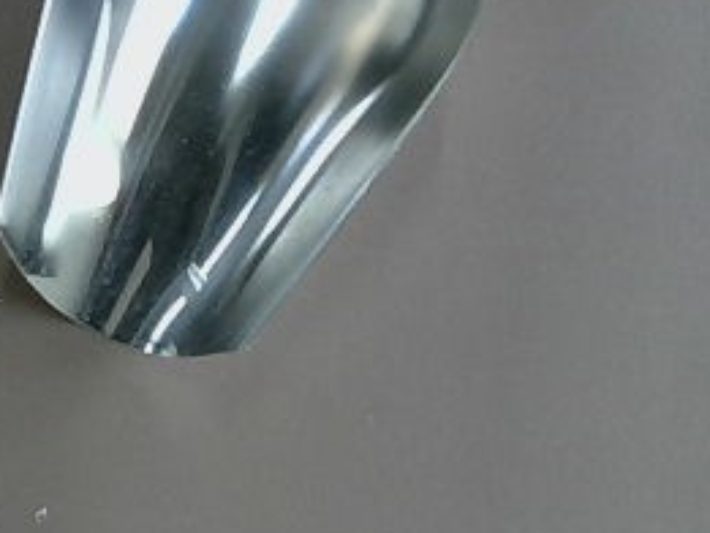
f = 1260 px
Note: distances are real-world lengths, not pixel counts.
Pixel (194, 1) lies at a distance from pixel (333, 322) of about 88 mm.
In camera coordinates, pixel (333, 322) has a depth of 324 mm.
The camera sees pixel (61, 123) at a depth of 292 mm.
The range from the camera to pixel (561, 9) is 339 mm.
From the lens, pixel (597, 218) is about 335 mm away.
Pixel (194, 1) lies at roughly 298 mm from the camera.
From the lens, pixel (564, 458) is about 328 mm away.
